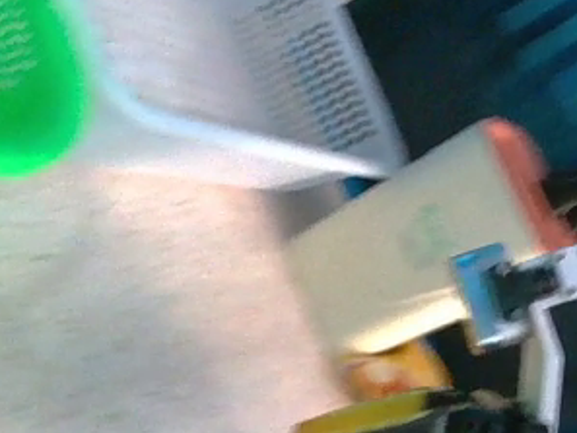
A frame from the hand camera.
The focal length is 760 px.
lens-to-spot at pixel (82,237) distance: 18.7 inches.
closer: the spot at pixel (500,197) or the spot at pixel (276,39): The spot at pixel (500,197).
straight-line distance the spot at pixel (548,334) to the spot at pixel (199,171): 12.8 inches.
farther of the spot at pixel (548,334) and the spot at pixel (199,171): The spot at pixel (199,171).
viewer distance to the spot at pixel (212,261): 22.1 inches.
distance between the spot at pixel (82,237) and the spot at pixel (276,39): 12.7 inches.
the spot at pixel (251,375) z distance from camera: 20.9 inches.
